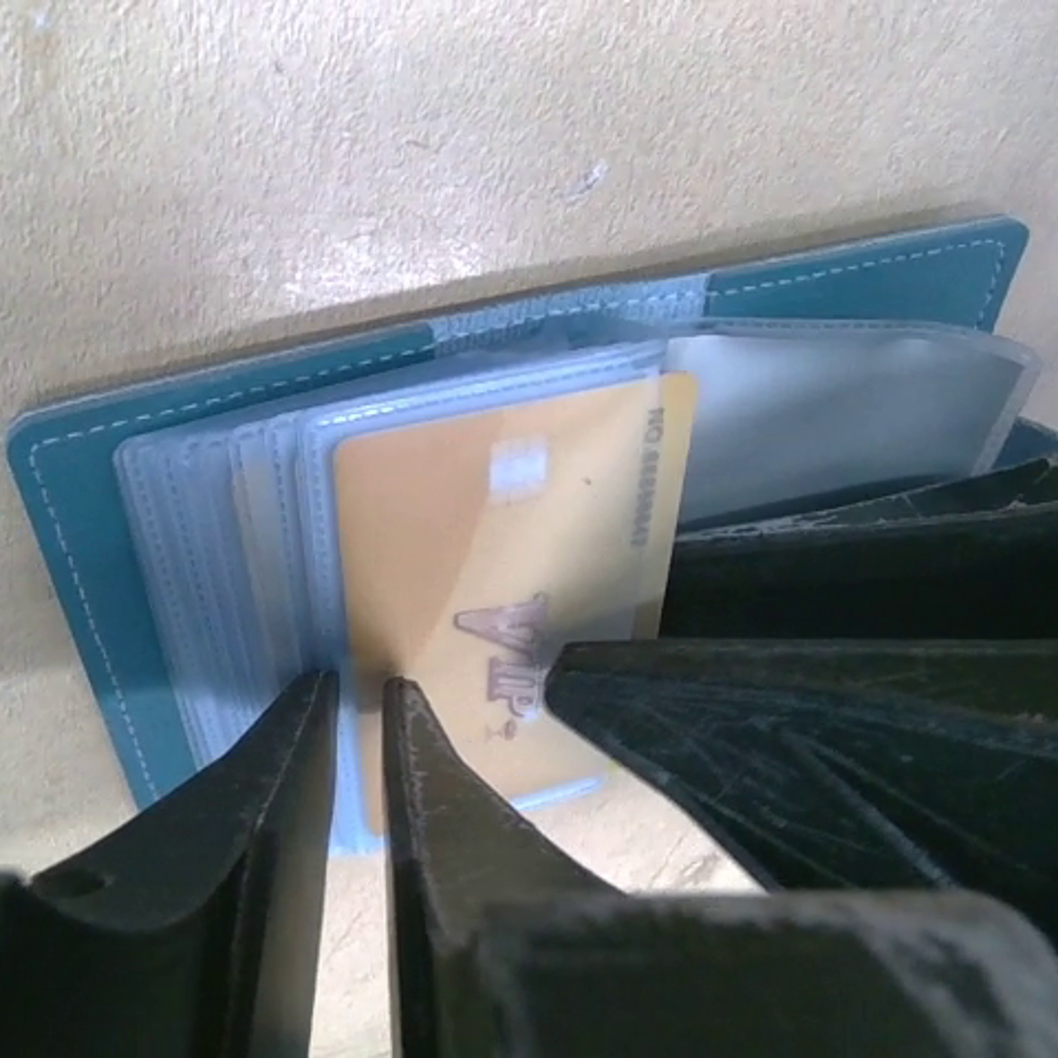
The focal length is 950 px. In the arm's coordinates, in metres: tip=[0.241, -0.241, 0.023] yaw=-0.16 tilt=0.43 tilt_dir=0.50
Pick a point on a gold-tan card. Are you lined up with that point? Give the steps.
Gold-tan card: pixel (505, 505)
Spot straight below the gripper: (326, 628)
Gap right in the picture ≈ 0.022 m
Gap up in the picture ≈ 0.031 m
Picture right, in the arm's axes = (cos(yaw), sin(yaw)) = (cos(-0.16), sin(-0.16)) = (0.987, -0.159)
Picture up, in the arm's axes = (-sin(yaw), cos(yaw)) = (0.159, 0.987)
Move = gap right × picture right + gap up × picture up = 0.022 × (0.987, -0.159) + 0.031 × (0.159, 0.987) = (0.027, 0.027) m
New position = tip + move = (0.241, -0.241) + (0.027, 0.027) = (0.268, -0.214) m
Distance to move = √(0.027² + 0.027²) = 0.038 m
Lined up (within 0.02 m)? 0.038 ≥ 0.02, so no
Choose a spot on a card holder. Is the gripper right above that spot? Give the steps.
Card holder: pixel (926, 274)
Spot straight below the gripper: (326, 628)
Gap right in the picture ≈ 0.102 m
Gap up in the picture ≈ 0.054 m
Picture right, in the arm's axes = (cos(yaw), sin(yaw)) = (cos(-0.16), sin(-0.16)) = (0.987, -0.159)
Picture up, in the arm's axes = (-sin(yaw), cos(yaw)) = (0.159, 0.987)
Move = gap right × picture right + gap up × picture up = 0.102 × (0.987, -0.159) + 0.054 × (0.159, 0.987) = (0.109, 0.037) m
New position = tip + move = (0.241, -0.241) + (0.109, 0.037) = (0.350, -0.204) m
Distance to move = √(0.109² + 0.037²) = 0.115 m
Lined up (within 0.02 m)? 0.115 ≥ 0.02, so no
